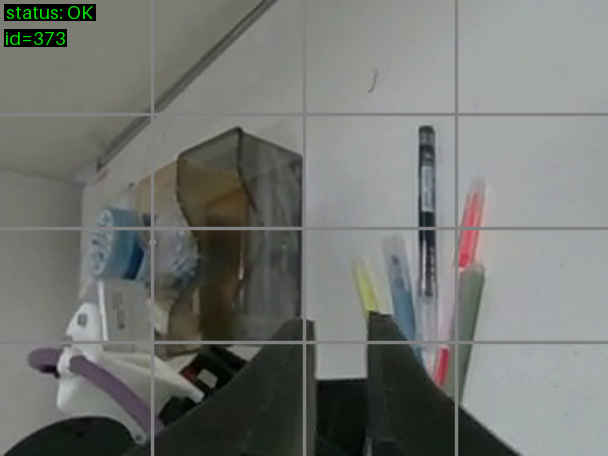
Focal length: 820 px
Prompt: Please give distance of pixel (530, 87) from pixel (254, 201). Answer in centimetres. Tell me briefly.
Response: Between pixel (530, 87) and pixel (254, 201), the distance is 21.9cm.

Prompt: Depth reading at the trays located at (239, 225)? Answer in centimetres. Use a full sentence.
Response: The trays located at (239, 225) lie at roughly 59.4cm from the camera.

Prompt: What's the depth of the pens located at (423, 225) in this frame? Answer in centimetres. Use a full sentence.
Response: Measured from the camera, the pens located at (423, 225) are 50.0cm away.

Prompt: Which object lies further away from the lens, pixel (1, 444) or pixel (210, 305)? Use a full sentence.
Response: When pixel (1, 444) and pixel (210, 305) are compared by camera distance, the farther is pixel (1, 444).

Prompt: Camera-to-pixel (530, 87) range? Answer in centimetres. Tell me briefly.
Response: Pixel (530, 87) has a depth from the camera of 45.8cm.

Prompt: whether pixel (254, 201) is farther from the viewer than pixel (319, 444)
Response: Yep.

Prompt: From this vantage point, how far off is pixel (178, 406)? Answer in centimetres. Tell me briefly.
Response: In camera coordinates, pixel (178, 406) has a depth of 36.4cm.

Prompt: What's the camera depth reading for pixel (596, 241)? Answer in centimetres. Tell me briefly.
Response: The camera's distance to pixel (596, 241) comes out to 40.4cm.

